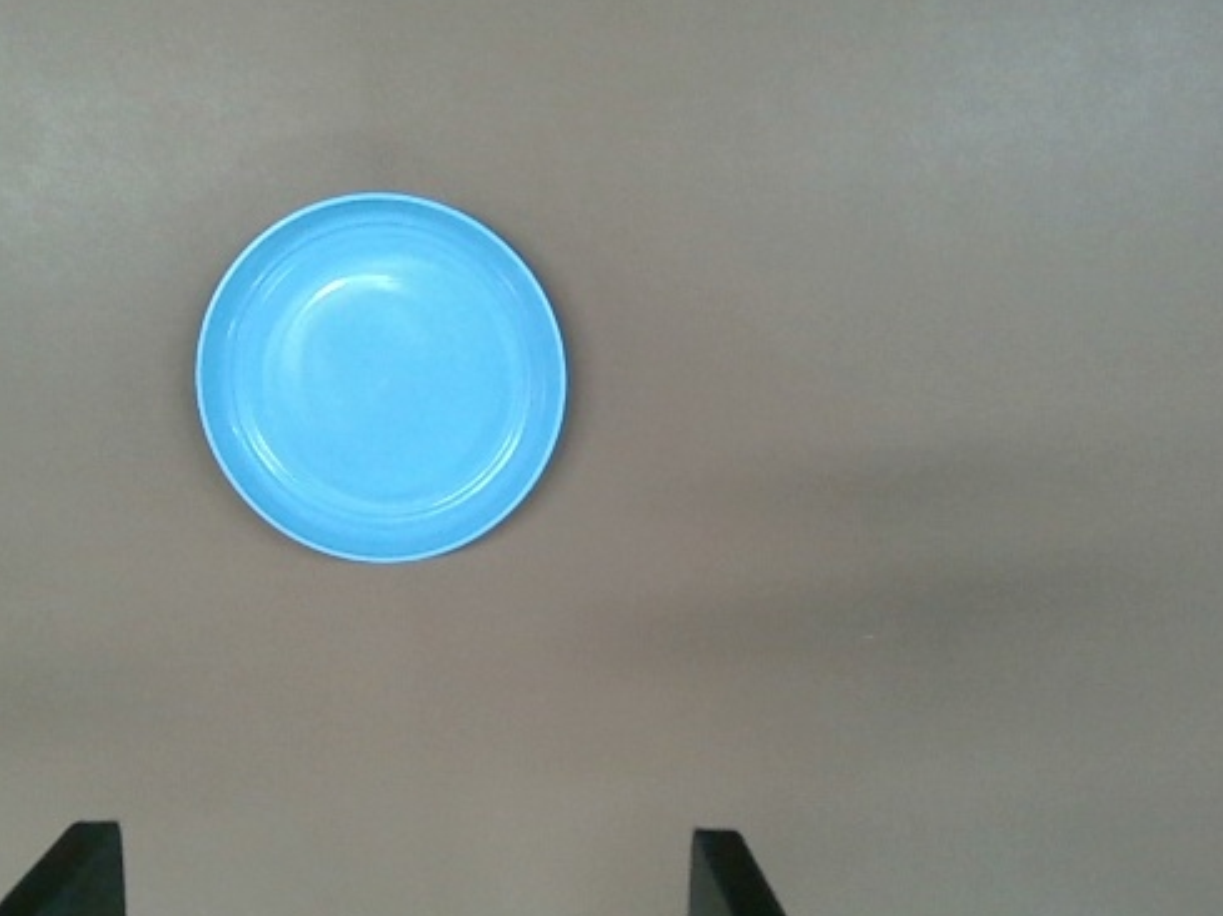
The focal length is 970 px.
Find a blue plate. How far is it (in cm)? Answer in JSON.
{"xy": [381, 366], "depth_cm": 53.8}
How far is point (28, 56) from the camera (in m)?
0.51
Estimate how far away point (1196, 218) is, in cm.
52.3
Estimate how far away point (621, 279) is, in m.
0.53
